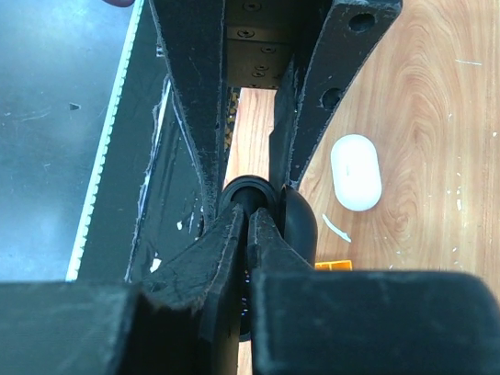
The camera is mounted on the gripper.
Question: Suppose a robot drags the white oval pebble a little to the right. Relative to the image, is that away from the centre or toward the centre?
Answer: away from the centre

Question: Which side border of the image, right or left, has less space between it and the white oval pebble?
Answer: right

